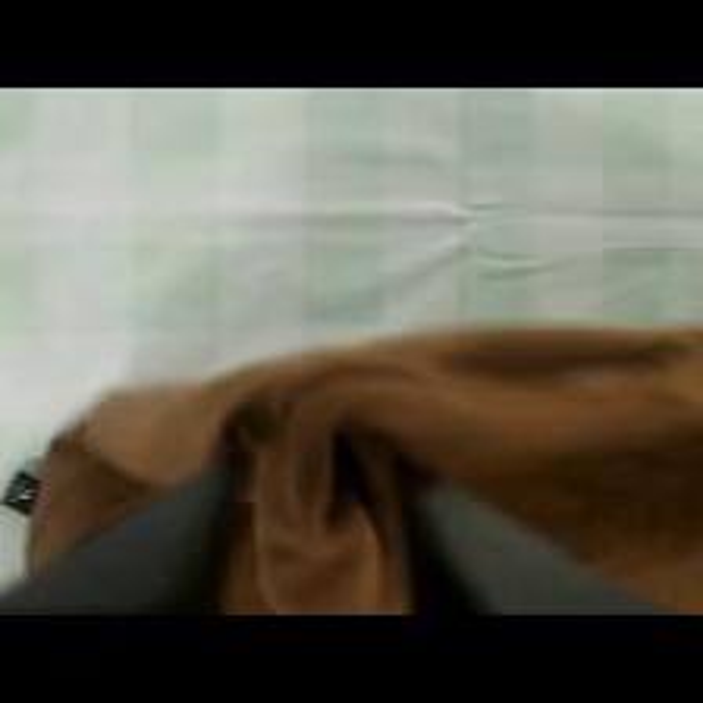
From where the picture was taken, the point at x=152, y=111 is about 13 in away.
The z-distance from the camera to the point at x=585, y=268 is 15 in.
The point at x=365, y=108 lies at roughly 14 in from the camera.
The camera sees the point at x=105, y=265 at a depth of 13 in.
From the lens, the point at x=525, y=309 is about 15 in away.
The point at x=371, y=117 sits 14 in from the camera.
